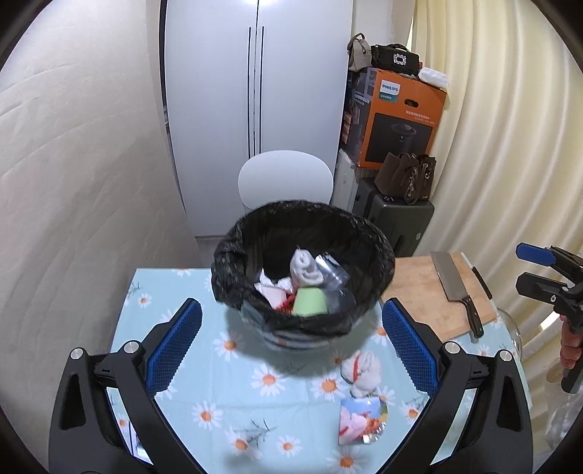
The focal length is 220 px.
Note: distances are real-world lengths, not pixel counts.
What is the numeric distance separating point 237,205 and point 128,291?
42.50 inches

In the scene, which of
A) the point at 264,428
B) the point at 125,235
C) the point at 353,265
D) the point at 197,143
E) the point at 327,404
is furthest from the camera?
the point at 197,143

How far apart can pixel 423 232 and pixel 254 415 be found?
119.3 cm

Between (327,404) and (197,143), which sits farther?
(197,143)

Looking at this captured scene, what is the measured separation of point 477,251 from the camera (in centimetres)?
77.3

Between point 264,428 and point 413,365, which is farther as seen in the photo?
point 264,428

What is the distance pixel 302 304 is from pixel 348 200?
3.502ft

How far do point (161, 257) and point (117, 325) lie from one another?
1.256ft

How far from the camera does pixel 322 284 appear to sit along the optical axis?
388 mm

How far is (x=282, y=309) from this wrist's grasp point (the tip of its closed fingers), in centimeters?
23.5

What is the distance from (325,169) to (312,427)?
880 mm

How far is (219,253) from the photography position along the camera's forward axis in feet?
0.946

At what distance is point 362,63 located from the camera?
2.657ft

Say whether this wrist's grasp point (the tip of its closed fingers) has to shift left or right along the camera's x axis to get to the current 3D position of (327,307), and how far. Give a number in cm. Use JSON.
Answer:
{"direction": "right", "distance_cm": 6.2}

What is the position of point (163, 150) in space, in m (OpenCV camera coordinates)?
(-0.488, -0.332, 0.709)

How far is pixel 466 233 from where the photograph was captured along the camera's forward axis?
0.819 m

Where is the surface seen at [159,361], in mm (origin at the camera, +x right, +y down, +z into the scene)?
(-49, 46, 63)

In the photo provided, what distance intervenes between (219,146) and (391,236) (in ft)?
3.456

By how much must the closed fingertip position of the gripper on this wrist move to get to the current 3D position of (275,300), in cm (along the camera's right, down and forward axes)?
(-2.6, 6.9, 23.0)

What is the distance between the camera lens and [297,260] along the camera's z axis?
0.382 m

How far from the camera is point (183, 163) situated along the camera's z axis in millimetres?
1193

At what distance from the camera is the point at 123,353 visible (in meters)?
0.056

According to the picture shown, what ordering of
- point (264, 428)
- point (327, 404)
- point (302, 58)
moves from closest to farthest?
point (264, 428) → point (327, 404) → point (302, 58)

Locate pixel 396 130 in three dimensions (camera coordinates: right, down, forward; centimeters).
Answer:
(51.8, -52.7, 93.2)

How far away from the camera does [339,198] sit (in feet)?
4.633

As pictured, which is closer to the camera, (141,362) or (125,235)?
(141,362)

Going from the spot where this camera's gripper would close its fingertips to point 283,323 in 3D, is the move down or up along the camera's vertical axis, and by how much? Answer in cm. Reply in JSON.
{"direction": "down", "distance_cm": 6.2}
